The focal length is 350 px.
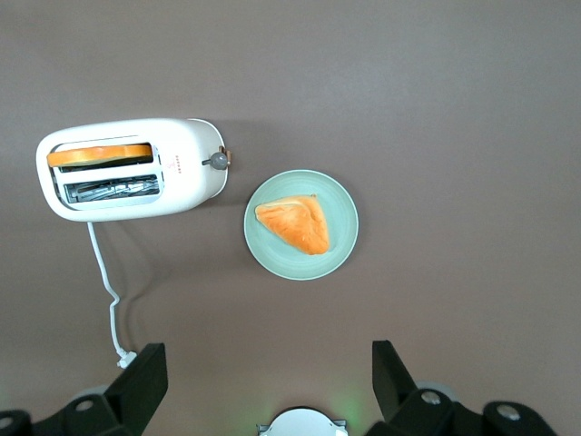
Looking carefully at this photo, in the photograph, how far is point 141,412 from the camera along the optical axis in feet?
0.382

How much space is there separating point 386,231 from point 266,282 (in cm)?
24.1

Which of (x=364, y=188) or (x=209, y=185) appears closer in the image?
(x=209, y=185)

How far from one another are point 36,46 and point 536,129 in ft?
2.788

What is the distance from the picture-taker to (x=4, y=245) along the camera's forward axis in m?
0.655

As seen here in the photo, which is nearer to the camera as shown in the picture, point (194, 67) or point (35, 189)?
point (194, 67)

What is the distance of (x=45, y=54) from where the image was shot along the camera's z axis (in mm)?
579

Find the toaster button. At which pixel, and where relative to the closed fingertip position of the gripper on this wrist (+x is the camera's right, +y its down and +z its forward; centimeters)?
[219,159], offset (-9.5, -13.6, 33.0)

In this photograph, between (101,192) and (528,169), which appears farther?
(528,169)

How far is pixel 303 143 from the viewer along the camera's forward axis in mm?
602

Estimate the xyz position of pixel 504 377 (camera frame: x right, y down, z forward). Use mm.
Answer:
(422, 319, 696)

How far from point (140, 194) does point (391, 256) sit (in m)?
0.436

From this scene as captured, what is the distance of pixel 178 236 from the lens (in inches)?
25.35

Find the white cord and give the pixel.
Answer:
[104, 279]

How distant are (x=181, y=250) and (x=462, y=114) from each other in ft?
1.806

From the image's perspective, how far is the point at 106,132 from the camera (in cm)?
44.5

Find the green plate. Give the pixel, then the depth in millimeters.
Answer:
(335, 242), 633 millimeters

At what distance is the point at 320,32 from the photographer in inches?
22.16

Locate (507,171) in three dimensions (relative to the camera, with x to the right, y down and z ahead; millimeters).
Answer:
(372, -83, 605)

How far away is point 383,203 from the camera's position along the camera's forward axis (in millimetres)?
622
